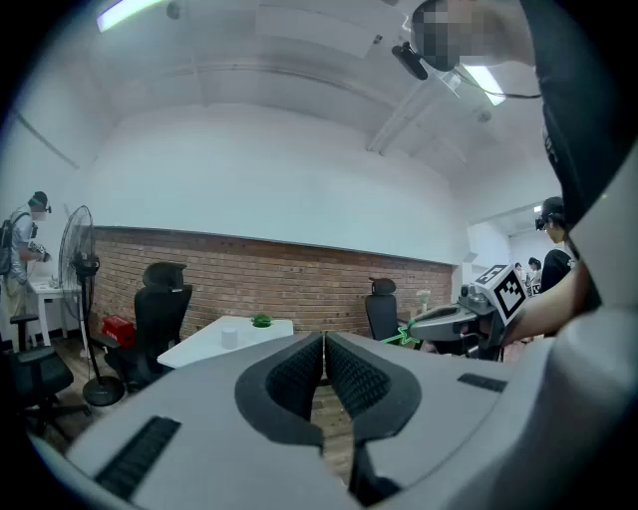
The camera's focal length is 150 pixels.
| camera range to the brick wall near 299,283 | 1357 mm |
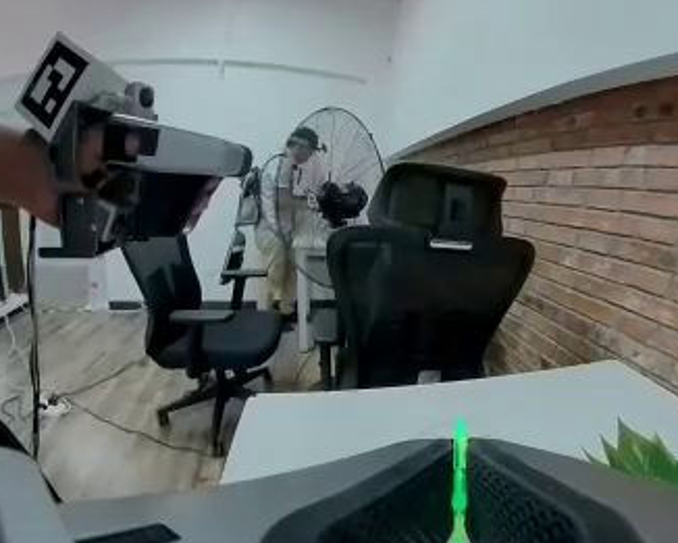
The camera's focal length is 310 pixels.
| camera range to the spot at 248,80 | 2708 mm |
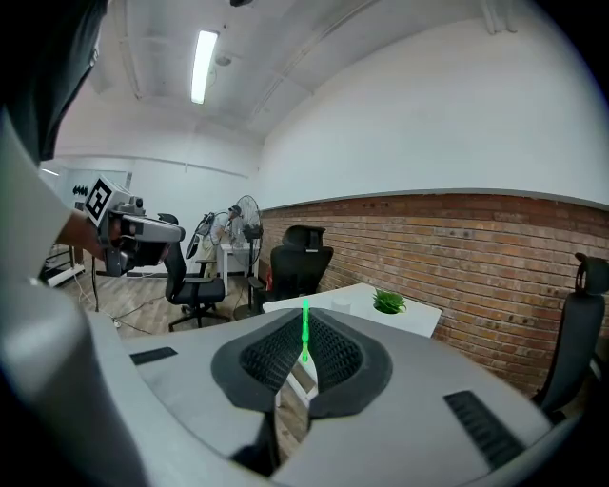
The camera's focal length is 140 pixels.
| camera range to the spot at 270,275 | 2015 mm |
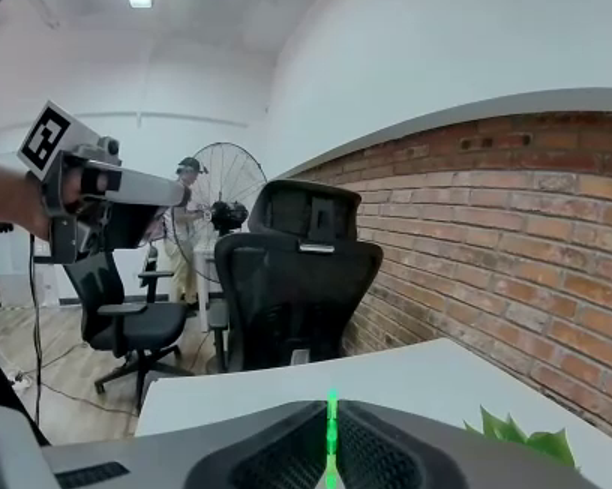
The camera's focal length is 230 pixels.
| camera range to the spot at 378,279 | 953 mm |
